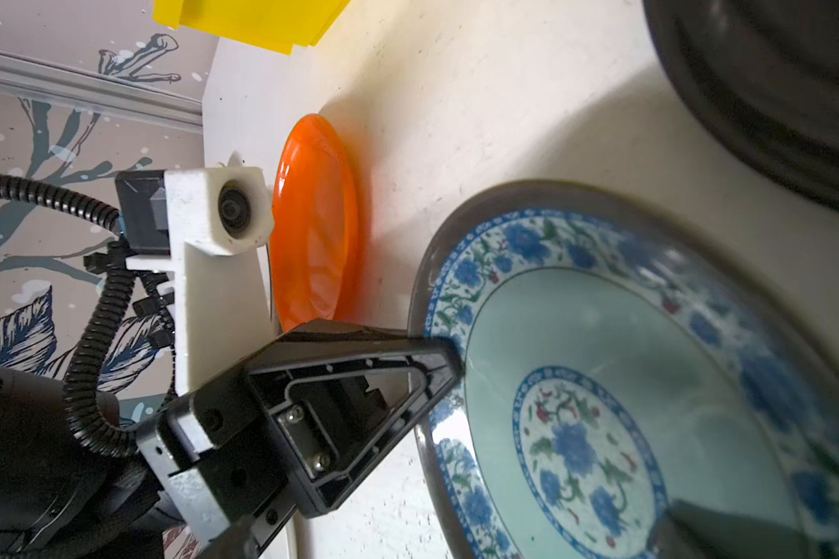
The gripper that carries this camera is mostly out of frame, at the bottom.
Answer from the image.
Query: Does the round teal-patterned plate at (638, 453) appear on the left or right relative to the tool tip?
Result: It's right for the round teal-patterned plate at (638, 453).
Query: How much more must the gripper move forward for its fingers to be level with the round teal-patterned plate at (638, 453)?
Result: Still 1.7 centimeters.
